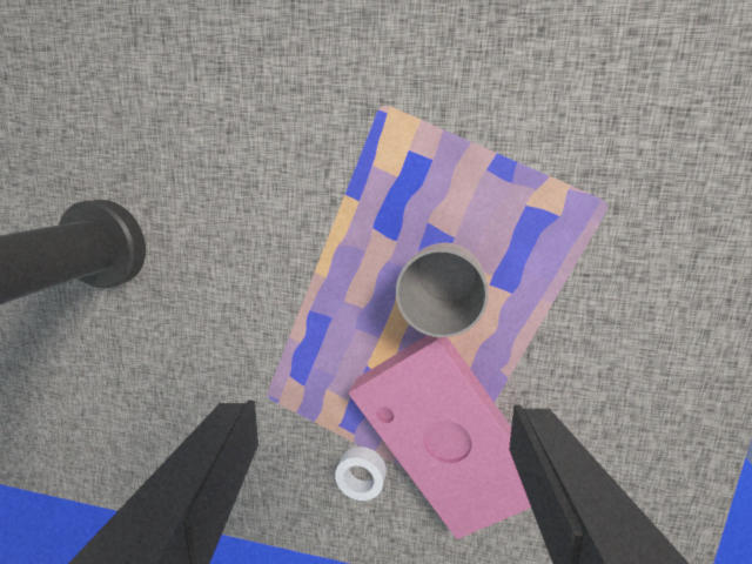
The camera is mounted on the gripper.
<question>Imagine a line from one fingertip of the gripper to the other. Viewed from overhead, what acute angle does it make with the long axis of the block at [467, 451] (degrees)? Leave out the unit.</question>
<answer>53</answer>
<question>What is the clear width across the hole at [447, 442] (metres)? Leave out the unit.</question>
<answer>0.044</answer>
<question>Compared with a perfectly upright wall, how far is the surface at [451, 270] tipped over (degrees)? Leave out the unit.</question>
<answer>90</answer>
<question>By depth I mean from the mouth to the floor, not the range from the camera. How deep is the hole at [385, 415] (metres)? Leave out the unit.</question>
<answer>0.008</answer>
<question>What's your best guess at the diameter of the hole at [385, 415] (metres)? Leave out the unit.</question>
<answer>0.017</answer>
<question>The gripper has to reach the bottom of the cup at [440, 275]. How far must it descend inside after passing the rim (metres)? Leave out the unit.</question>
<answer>0.065</answer>
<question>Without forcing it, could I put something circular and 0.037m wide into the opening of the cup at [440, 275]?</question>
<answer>Yes.</answer>
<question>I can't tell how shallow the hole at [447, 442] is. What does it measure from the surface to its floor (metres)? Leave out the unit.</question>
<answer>0.006</answer>
